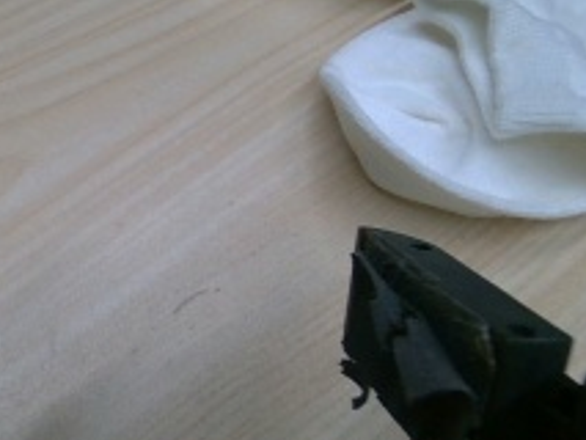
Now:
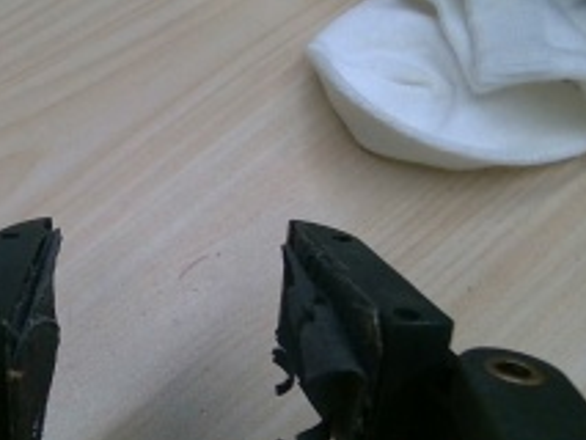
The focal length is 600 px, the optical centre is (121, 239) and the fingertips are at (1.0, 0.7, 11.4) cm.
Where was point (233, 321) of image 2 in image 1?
[233, 365]
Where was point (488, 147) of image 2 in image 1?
[503, 195]
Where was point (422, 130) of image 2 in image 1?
[436, 171]
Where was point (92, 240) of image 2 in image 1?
[81, 261]
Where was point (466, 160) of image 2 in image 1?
[479, 207]
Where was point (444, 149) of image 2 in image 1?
[458, 194]
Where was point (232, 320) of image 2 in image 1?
[232, 363]
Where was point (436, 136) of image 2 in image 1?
[450, 178]
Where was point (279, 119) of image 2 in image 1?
[286, 145]
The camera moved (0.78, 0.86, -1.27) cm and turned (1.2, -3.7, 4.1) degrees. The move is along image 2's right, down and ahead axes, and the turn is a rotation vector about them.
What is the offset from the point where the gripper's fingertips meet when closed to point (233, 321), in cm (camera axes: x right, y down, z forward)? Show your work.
In image 1: (233, 365)
Lens distortion: small
With the camera's turn undone = (233, 365) rotated by (-1.2, 3.7, -4.1) degrees = (284, 370)
Shift in x = 284 − 233 = 51 px
Pixels from centre = 284 − 121 = 163 px
Depth = (focal length × move right − pixels from centre × move ahead) / shift = (600 × 0.78 − 163 × (-1.27)) / 51 = (468 − (-207.01)) / 51 = 675.01 / 51 = 13.2 cm
Right of the camera = (x − centre x) × depth / focal length = (233 − 121) × 13.2 / 600 = 2.5 cm
Down from the camera = (y − centre y) × depth / focal length = (321 − 239) × 13.2 / 600 = 1.8 cm
From the fingertips = (right, down, depth) − fingertips = (2.5, 1.8, 13.2) − (1.0, 0.7, 11.4) = (1.5, 1.1, 1.8) cm
Would the fingertips close on that exact spot? maybe
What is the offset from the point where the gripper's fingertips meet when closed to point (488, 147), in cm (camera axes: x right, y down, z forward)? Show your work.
In image 1: (503, 195)
Lens distortion: small
With the camera's turn undone = (503, 195) rotated by (-1.2, 3.7, -4.1) degrees = (555, 176)
Shift in x = 555 − 488 = 67 px
Pixels from centre = 555 − 121 = 434 px
Depth = (focal length × move right − pixels from centre × move ahead) / shift = (600 × 0.78 − 434 × (-1.27)) / 67 = (468 − (-551.18)) / 67 = 1019.18 / 67 = 15.2 cm
Right of the camera = (x − centre x) × depth / focal length = (488 − 121) × 15.2 / 600 = 9.3 cm
Down from the camera = (y − centre y) × depth / focal length = (147 − 239) × 15.2 / 600 = -2.3 cm
From the fingertips = (right, down, depth) − fingertips = (9.3, -2.3, 15.2) − (1.0, 0.7, 11.4) = (8.3, -3.0, 3.8) cm
Would the fingertips close on that exact spot? no
